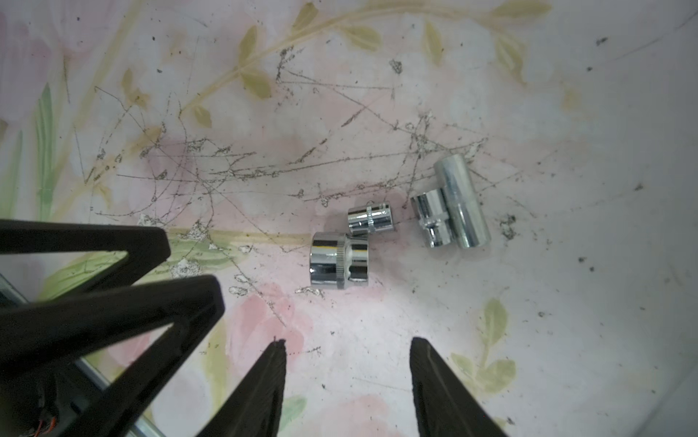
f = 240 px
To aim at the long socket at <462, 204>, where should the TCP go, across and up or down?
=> 62 mm right, 33 mm up.
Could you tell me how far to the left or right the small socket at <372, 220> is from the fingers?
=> 15 mm right.
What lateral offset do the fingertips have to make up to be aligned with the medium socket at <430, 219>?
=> 45 mm right.
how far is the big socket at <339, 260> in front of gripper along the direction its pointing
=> 46 mm.
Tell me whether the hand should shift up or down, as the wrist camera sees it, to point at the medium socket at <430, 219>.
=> Up.
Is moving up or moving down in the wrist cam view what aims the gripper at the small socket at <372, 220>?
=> Up.
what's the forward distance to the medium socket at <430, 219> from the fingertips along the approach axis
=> 56 mm.
